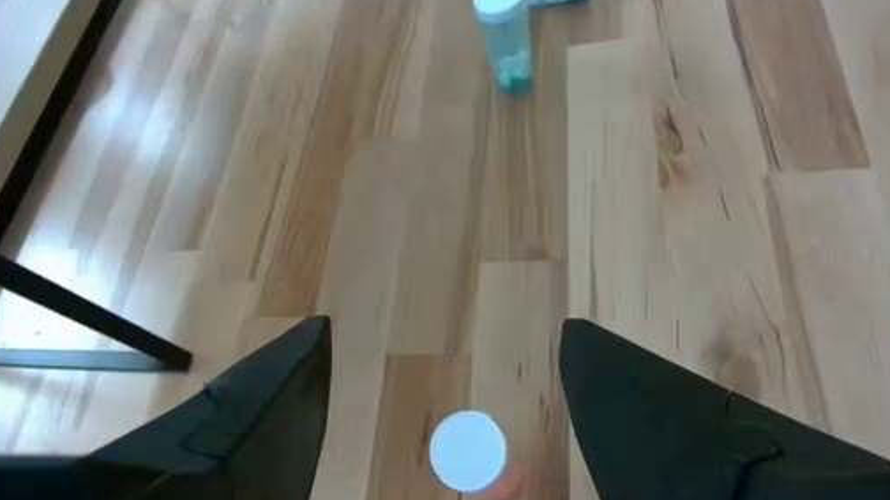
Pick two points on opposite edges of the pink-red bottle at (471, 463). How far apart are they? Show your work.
True span ≈ 2.5 cm
Endpoints: (442, 480), (507, 444)
Span in pixels = √((507 − 442)² + (480 − 444)²) = 74 px
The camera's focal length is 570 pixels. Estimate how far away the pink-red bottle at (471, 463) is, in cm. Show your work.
Distance from the camera = focal length × true span ÷ span in pixels = 570 × 2.5 ÷ 74 = 19.3 cm
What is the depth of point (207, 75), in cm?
44.6
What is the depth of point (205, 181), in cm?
38.8
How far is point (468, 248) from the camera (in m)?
0.300
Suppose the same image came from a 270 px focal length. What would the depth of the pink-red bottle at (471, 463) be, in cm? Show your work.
Distance from the camera = focal length × true span ÷ span in pixels = 270 × 2.5 ÷ 74 = 9.1 cm
